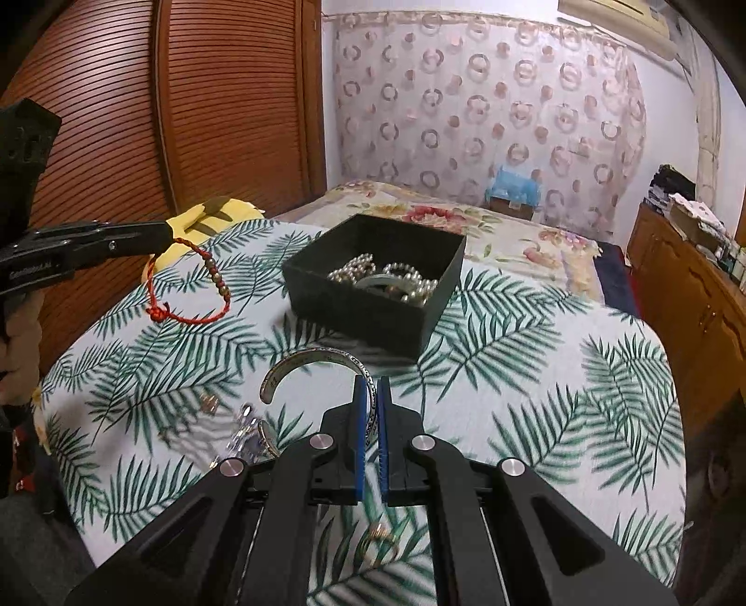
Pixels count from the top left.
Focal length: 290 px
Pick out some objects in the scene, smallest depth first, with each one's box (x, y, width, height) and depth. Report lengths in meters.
gold ring: [358, 522, 40, 44], 0.126 m
black box: [282, 214, 184, 145], 0.204 m
yellow cushion: [142, 197, 122, 85], 0.634 m
floral bed: [276, 181, 328, 122], 0.936 m

